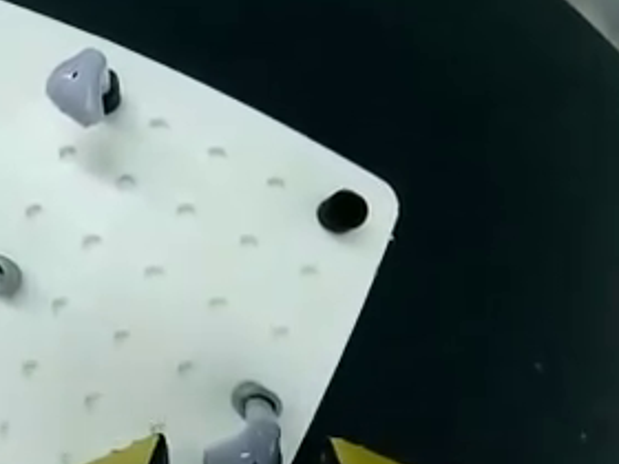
> At what distance from the camera does the small lavender earbud at x=242, y=456 appear, in centimeters?
9.2
> Relative to the camera, is the spot at pixel x=611, y=299 nearer than the spot at pixel x=261, y=87? Answer yes or no.
No.
> From where the camera stands, is the spot at pixel x=443, y=292 or the black peg at x=345, y=211 closer?
black peg at x=345, y=211
> Please estimate how far the black peg at x=345, y=211 lies from the small lavender earbud at x=242, y=456. Measure in centimeters.
7.4
> Depth estimate for the spot at pixel x=306, y=350, please. Measure in centimeters.
13.5
